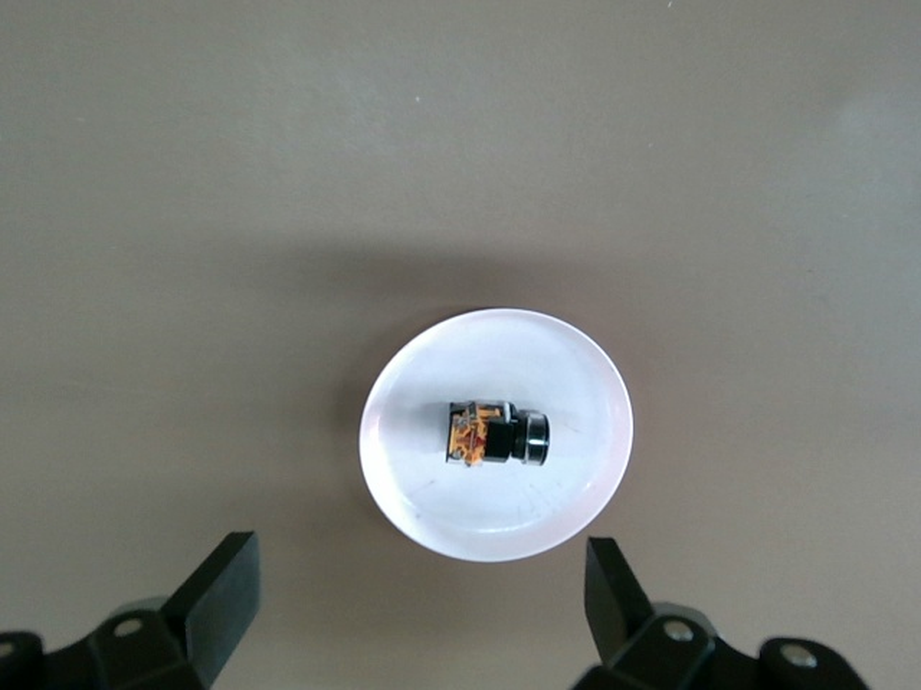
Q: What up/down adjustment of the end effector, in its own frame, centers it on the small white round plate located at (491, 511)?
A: down by 8.8 cm
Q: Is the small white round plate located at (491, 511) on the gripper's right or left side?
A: right
